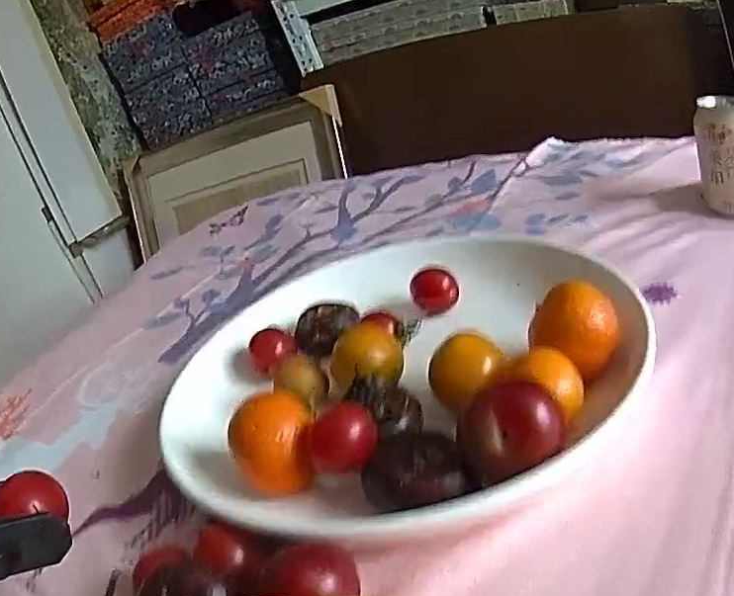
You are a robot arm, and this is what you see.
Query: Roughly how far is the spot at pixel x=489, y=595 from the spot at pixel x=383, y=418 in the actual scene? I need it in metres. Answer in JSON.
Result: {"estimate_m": 0.089}
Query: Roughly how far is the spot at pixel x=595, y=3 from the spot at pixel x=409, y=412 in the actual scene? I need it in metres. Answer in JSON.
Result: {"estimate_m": 1.257}
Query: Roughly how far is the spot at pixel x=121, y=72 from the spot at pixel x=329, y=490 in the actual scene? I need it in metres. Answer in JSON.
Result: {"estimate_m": 1.707}
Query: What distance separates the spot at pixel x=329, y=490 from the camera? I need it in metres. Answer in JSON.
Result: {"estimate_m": 0.258}
